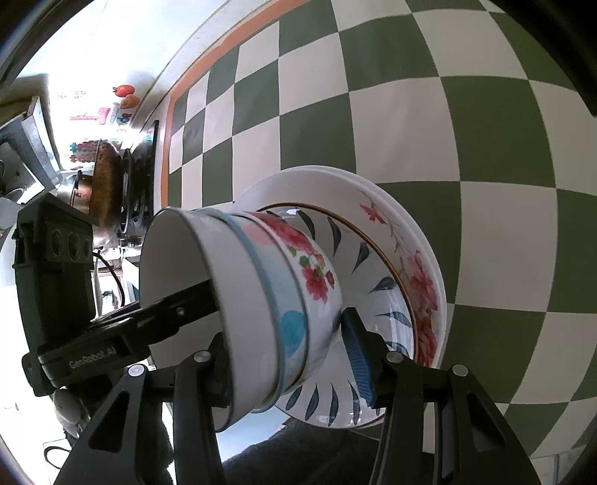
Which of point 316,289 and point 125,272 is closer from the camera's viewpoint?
point 316,289

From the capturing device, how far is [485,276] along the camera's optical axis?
0.10 meters

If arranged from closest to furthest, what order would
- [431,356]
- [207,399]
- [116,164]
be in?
[207,399], [431,356], [116,164]

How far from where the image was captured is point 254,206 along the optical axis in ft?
0.52

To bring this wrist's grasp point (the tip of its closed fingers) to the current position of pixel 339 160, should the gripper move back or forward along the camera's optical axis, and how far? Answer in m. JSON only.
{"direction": "forward", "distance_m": 0.029}

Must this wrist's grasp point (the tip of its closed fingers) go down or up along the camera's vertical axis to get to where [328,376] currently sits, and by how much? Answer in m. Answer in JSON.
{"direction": "down", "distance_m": 0.061}

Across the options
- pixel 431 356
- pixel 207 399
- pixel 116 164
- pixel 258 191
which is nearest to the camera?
pixel 207 399

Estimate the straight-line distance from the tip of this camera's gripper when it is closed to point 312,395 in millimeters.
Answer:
95

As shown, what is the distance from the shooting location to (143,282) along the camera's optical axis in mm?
123

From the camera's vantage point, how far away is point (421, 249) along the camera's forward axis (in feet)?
0.31

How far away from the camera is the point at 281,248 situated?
0.10m

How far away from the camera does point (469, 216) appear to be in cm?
10.8

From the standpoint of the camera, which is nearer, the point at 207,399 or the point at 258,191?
the point at 207,399

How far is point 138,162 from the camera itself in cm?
46.4

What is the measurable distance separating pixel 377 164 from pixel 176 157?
0.35m

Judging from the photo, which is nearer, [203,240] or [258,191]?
[203,240]

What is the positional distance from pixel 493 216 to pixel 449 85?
89 millimetres

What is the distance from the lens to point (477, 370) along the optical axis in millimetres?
107

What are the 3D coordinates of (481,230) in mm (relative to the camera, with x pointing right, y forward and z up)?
(109, 103, 13)

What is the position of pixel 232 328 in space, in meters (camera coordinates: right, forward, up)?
(-0.021, 0.069, -0.024)

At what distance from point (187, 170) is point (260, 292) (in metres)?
0.31

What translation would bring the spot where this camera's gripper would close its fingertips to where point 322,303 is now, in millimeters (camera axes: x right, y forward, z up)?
(10, -25, 13)

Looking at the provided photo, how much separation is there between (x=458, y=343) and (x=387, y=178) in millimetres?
121

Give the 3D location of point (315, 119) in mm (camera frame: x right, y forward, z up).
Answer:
(14, 164, 108)

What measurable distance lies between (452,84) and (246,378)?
0.20 metres

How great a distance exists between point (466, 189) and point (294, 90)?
164 millimetres

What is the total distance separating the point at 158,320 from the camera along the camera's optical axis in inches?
3.74
